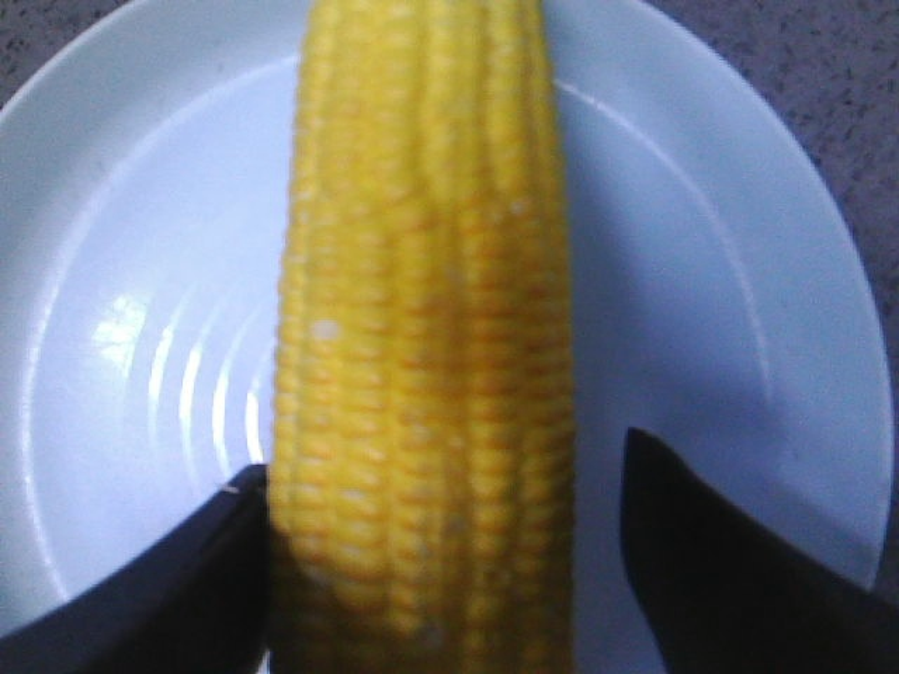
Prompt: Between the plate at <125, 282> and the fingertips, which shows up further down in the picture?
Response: The fingertips.

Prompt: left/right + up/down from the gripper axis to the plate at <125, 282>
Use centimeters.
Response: 6.8 left, 2.8 up

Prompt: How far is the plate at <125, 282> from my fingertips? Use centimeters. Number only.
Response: 8.3

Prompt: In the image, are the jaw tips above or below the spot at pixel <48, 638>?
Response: Above.

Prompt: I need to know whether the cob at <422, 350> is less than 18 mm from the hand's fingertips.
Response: Nope.

